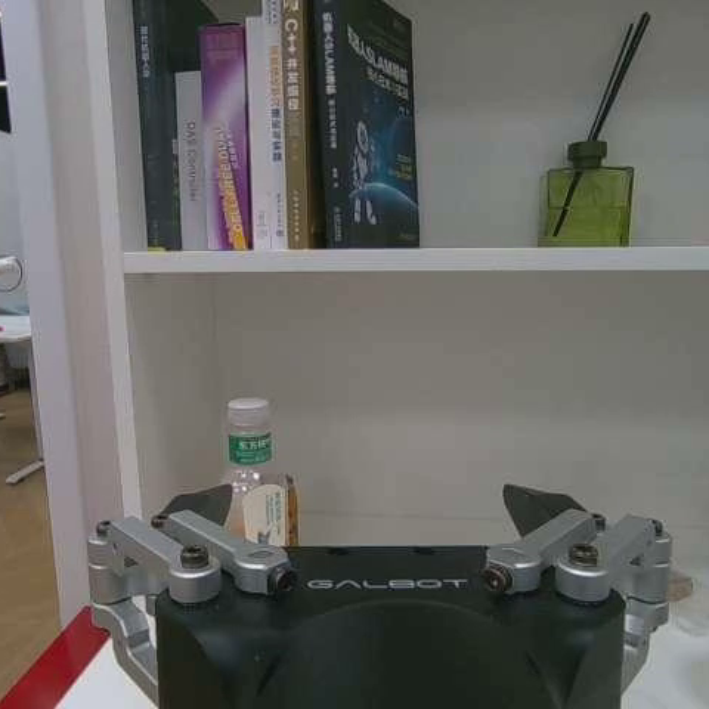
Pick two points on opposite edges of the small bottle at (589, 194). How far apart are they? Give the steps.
True size ~ 8.9 cm
Edges: (547, 191), (631, 197)
Size in pixels = sqrt((631 - 547)**2 + (197 - 191)**2) = 84 px
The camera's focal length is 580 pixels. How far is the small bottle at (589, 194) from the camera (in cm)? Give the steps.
Depth = focal length * true size / size in pixels = 580 * 8.9 / 84 = 61.5 cm
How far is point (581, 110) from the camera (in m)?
0.658
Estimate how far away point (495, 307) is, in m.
0.711
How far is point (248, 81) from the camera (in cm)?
52.8
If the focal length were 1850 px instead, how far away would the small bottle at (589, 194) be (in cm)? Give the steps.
Depth = focal length * true size / size in pixels = 1850 * 8.9 / 84 = 196.0 cm
